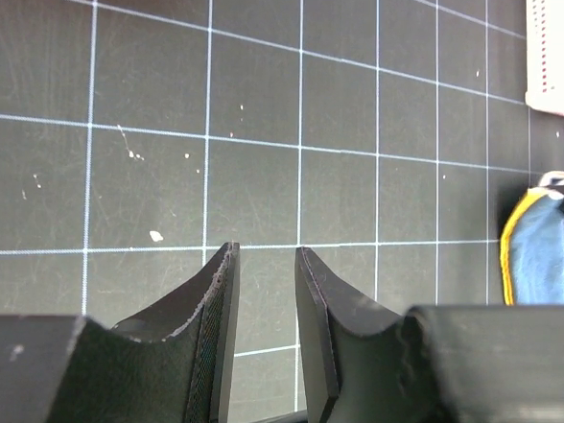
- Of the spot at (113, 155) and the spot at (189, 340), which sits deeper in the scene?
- The farther one is the spot at (113, 155).
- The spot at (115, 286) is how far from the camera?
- Roughly 32.9 cm from the viewpoint.
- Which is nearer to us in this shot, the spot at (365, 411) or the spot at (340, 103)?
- The spot at (365, 411) is nearer the lens.
